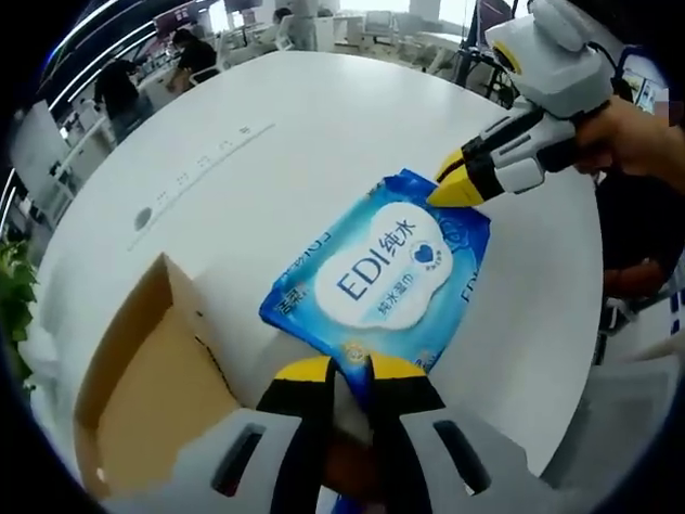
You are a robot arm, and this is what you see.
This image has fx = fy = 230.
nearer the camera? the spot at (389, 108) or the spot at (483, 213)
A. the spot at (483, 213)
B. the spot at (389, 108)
A
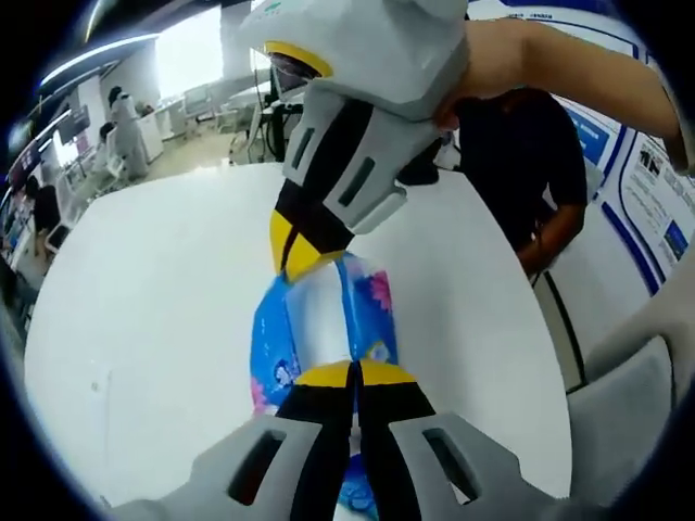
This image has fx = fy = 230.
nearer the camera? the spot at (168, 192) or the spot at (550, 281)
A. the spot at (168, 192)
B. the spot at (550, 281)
A
